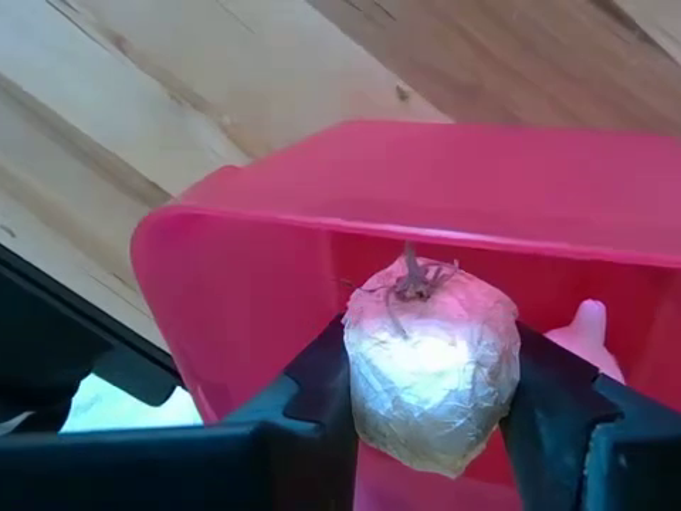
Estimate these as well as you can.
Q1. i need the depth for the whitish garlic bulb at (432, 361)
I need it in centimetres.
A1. Roughly 8.0 centimetres from the viewpoint.

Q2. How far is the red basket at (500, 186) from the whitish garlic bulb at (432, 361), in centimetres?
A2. Around 3.4 centimetres, point to point.

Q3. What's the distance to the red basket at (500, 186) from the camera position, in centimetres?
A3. 8.2 centimetres.

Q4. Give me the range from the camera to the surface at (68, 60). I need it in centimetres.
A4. Close to 16.0 centimetres.

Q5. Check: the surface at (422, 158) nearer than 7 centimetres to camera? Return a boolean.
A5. false

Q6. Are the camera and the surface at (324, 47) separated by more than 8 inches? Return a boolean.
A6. false

